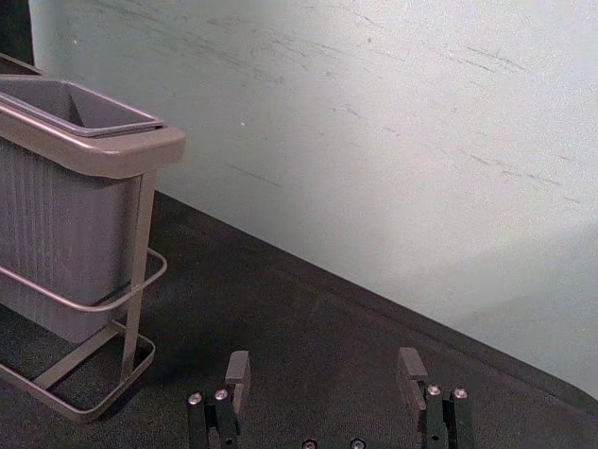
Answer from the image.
Say which is more distant from the camera: point (453, 43) or point (86, 413). Reply in plain English.

Farther: point (453, 43)

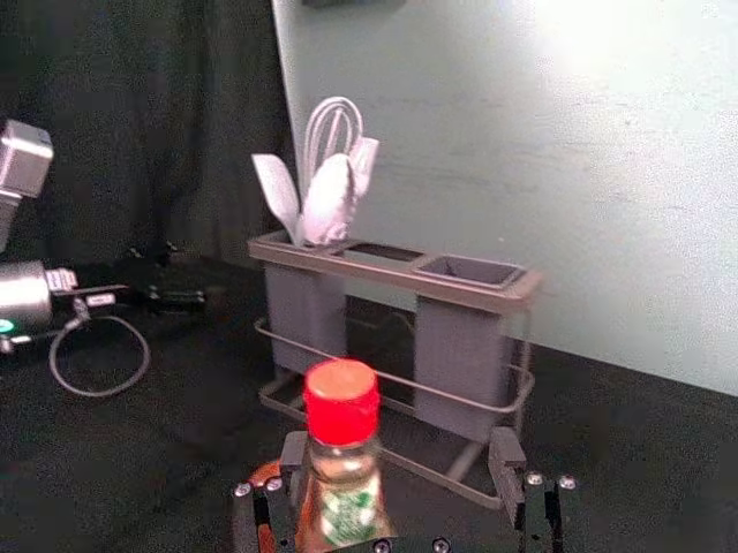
Say which is more distant from the camera: point (128, 115) or point (245, 224). Reply in plain English.

Farther: point (245, 224)

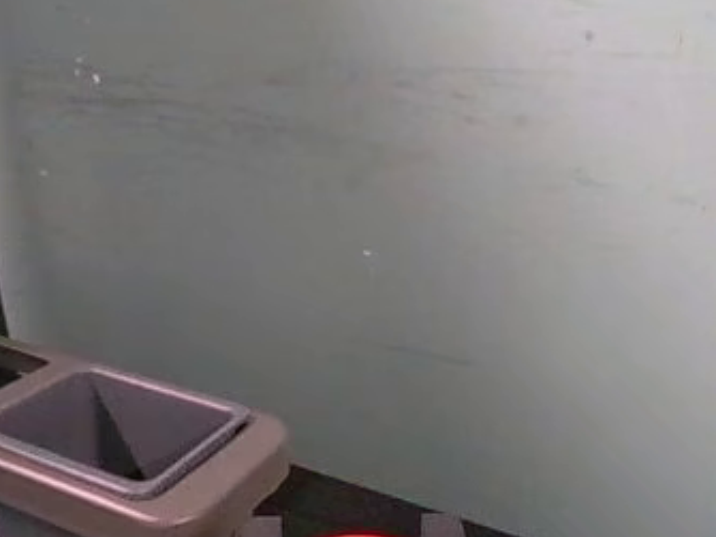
Say which is more distant from the camera: point (73, 369) or point (300, 343). Reply in plain English.

Farther: point (300, 343)

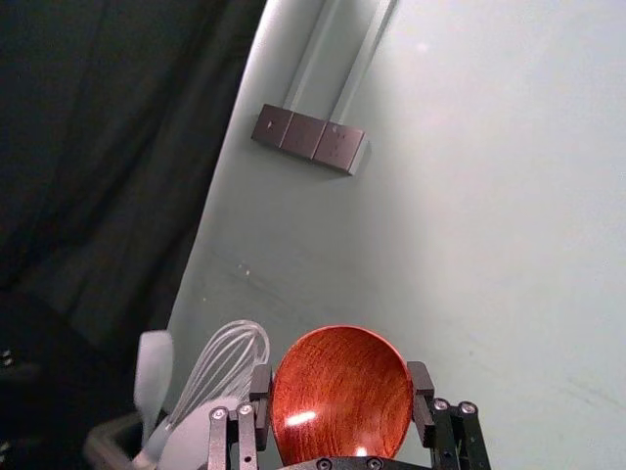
Say which is more distant from the camera: point (86, 366) or point (165, 369). Reply in plain English.

Farther: point (86, 366)

